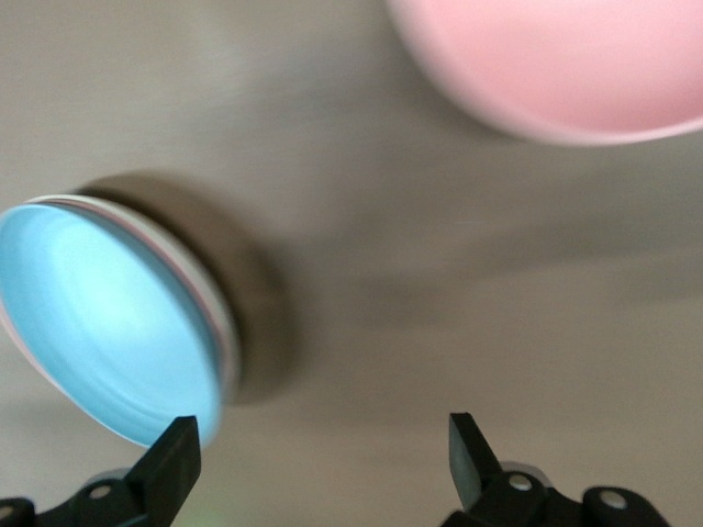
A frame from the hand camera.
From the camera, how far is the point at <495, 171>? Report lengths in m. Roughly 0.200 m.
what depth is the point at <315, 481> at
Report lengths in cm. Looks like 36.5 cm.
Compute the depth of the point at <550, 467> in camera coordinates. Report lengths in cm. I'd say 27.1 cm.
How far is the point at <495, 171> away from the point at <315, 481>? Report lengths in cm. roughly 30.1 cm
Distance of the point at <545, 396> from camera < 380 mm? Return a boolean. True
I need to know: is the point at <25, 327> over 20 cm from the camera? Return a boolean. True
